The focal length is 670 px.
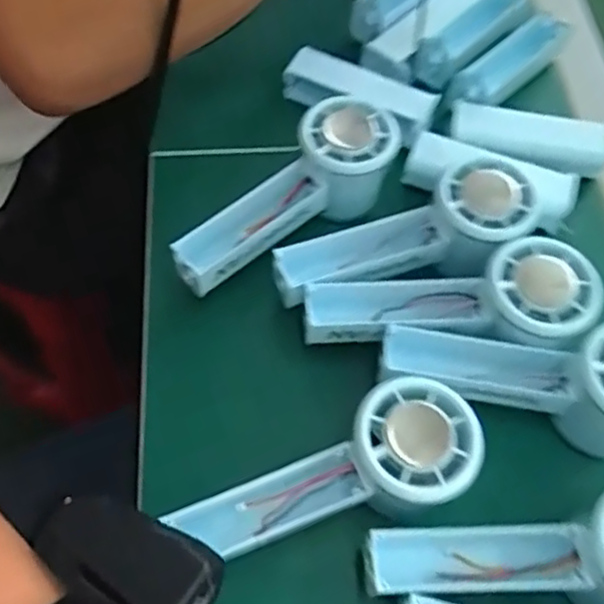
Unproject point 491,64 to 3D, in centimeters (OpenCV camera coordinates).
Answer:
(13.1, -16.4, 46.3)

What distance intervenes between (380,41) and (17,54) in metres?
0.253

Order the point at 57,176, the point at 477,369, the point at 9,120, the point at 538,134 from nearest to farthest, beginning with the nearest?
the point at 477,369, the point at 538,134, the point at 9,120, the point at 57,176

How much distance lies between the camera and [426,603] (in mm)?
299

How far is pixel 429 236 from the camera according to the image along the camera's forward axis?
1.286 feet

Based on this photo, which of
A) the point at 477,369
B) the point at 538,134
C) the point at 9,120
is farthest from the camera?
the point at 9,120

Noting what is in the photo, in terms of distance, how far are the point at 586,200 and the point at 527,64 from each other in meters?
0.102

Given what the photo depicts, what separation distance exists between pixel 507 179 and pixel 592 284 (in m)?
0.075

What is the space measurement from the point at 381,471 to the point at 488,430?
0.301 feet

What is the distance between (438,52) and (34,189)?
0.357 meters

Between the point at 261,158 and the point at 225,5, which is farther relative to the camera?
the point at 261,158

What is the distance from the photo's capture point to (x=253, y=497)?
0.324 metres

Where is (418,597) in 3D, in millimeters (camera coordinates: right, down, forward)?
(51, 128, 298)

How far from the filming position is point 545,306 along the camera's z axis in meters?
0.348

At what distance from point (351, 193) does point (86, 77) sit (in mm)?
168

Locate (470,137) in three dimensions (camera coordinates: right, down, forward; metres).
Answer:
(0.109, -0.107, 0.437)

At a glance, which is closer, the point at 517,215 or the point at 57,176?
the point at 517,215

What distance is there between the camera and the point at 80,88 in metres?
0.380

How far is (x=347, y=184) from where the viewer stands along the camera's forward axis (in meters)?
0.396

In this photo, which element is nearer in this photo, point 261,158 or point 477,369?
point 477,369

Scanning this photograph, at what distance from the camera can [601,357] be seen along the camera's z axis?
0.337m

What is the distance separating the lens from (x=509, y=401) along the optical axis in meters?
0.362

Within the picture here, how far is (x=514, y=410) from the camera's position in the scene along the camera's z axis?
1.230 ft
